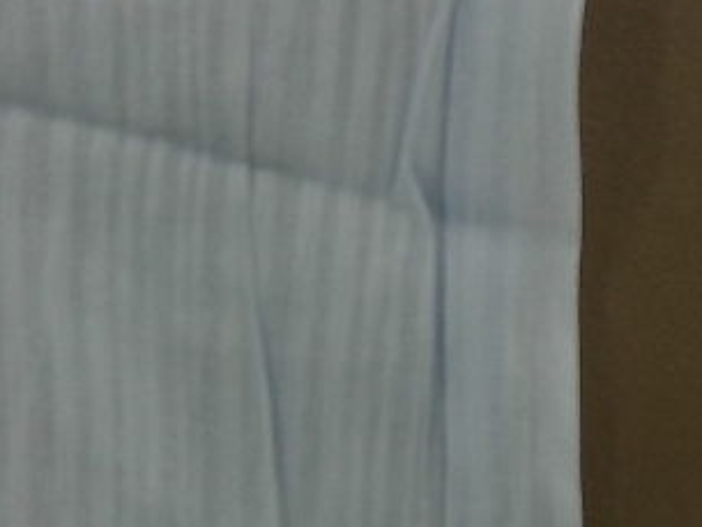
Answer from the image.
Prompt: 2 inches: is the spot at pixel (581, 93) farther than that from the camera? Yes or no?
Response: Yes.

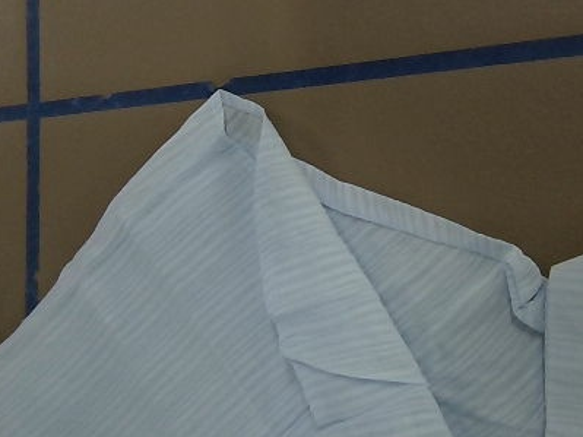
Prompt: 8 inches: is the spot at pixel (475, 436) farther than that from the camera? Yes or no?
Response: Yes.

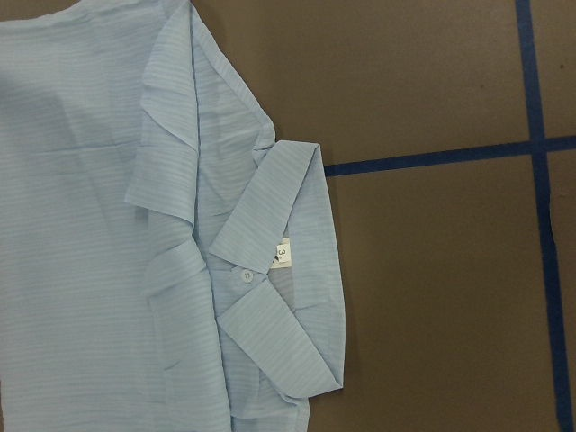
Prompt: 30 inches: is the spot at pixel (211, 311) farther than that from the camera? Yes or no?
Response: No.

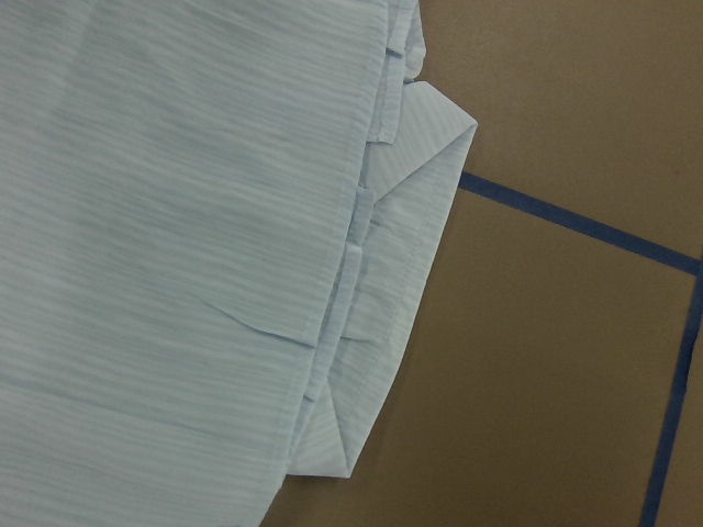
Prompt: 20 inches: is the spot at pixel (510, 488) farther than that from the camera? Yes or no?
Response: No.

